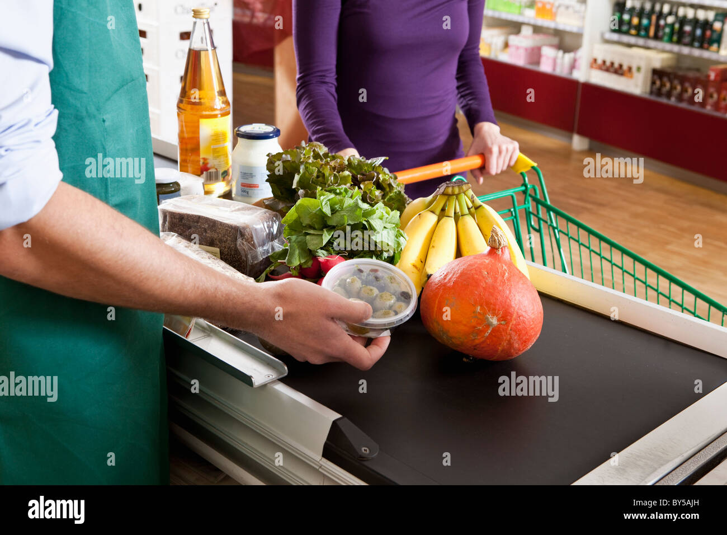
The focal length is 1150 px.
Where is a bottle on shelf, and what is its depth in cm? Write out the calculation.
Pixel: (204, 111)
Edge pixels: (197, 9), (208, 194)
Span in pixels = sqrt((208 - 197)^2 + (194 - 9)^2) = 185 px
True span: about 32.5 cm
Distance = focal length * true span / span in pixels = 1150 * 32.5 / 185 = 202.0 cm
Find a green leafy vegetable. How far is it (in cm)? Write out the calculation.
Pixel: (339, 230)
Edge pixels: (283, 234), (399, 224)
Span in pixels = sqrt((399 - 283)^2 + (234 - 224)^2) = 116 px
True span: about 16.4 cm
Distance = focal length * true span / span in pixels = 1150 * 16.4 / 116 = 162.6 cm
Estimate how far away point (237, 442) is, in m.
1.522
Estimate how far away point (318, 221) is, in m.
1.637
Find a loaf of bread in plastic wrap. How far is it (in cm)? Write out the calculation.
Pixel: (225, 229)
Edge pixels: (159, 205), (281, 247)
Span in pixels = sqrt((281 - 159)^2 + (247 - 205)^2) = 129 px
True span: about 19.3 cm
Distance = focal length * true span / span in pixels = 1150 * 19.3 / 129 = 172.1 cm
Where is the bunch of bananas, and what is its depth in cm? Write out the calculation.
Pixel: (449, 231)
Edge pixels: (407, 242), (501, 218)
Span in pixels = sqrt((501 - 407)^2 + (242 - 218)^2) = 97 px
True span: about 14.6 cm
Distance = focal length * true span / span in pixels = 1150 * 14.6 / 97 = 173.1 cm
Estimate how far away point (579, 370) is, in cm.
154.9
